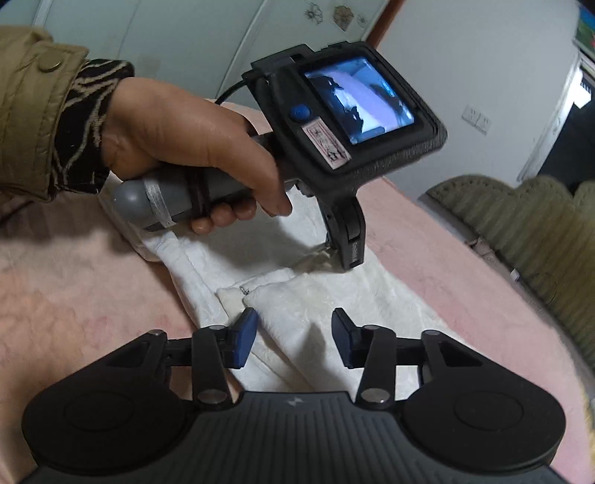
- Between the zebra-patterned cuff at column 82, row 123 and the point at column 174, row 166, which is further from where the shot was taken?
- The point at column 174, row 166.
- Estimate how far from the lens the point at column 112, row 103 is.
- Around 10.7 cm.
- please estimate depth for the point at column 377, row 84
- Around 13.6 cm.
- Which object lies further away from the lens, the point at column 240, row 213 or the point at column 493, row 257?
- The point at column 493, row 257.
- distance from camera to the point at column 455, row 235?
- Around 134.1 cm.
- What distance separates the point at column 449, row 187 from the camera?
- Around 129.9 cm.
- Estimate the real-world distance between the point at column 449, row 187 and the zebra-patterned cuff at column 82, row 123.
- Around 153.9 cm.
